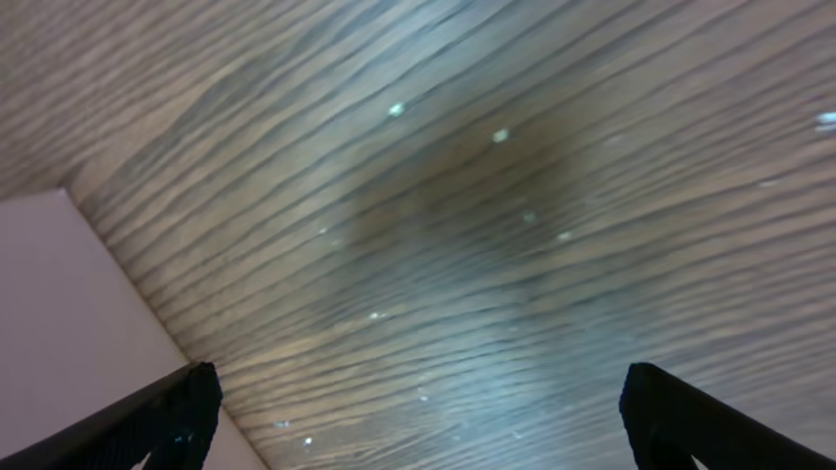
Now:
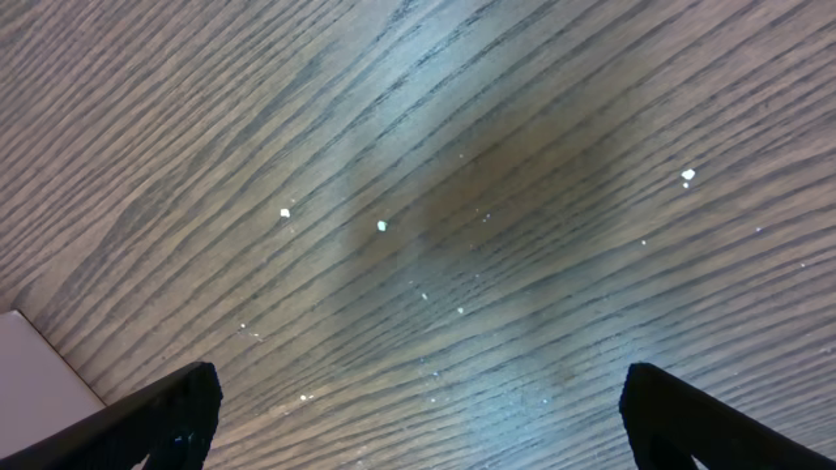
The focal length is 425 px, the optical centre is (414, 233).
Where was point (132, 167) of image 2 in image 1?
[229, 38]
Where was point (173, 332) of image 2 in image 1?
[242, 231]
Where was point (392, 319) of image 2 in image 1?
[489, 238]
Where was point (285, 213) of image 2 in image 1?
[397, 110]
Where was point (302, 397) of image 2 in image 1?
[373, 314]
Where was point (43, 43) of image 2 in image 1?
out of view
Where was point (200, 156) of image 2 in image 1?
[312, 33]
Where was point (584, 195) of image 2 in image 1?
[719, 127]
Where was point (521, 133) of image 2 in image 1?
[671, 52]
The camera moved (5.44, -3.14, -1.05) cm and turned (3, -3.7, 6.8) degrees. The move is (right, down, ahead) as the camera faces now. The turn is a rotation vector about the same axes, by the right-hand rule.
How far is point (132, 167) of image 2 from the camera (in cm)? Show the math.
Match in image 1: (229, 38)
Lens distortion: small
With the camera's turn undone = (229, 38) rotated by (-3, 3.7, -6.8) degrees = (245, 89)
Parallax in x = 245 - 132 = 113 px
Pixels from centre = 245 - 414 = -169 px
Depth = (focal length * move right - pixels from centre * move ahead) / parallax = (425 * 5.44 - (-169) * (-1.05)) / 113 = (2312 - 177.45) / 113 = 2134.55 / 113 = 18.9 cm
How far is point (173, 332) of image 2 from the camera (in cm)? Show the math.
Match in image 1: (242, 231)
Lens distortion: small
With the camera's turn undone = (242, 231) rotated by (-3, 3.7, -6.8) degrees = (275, 271)
Parallax in x = 275 - 173 = 102 px
Pixels from centre = 275 - 414 = -139 px
Depth = (focal length * move right - pixels from centre * move ahead) / parallax = (425 * 5.44 - (-139) * (-1.05)) / 102 = (2312 - 145.95) / 102 = 2166.05 / 102 = 21.2 cm
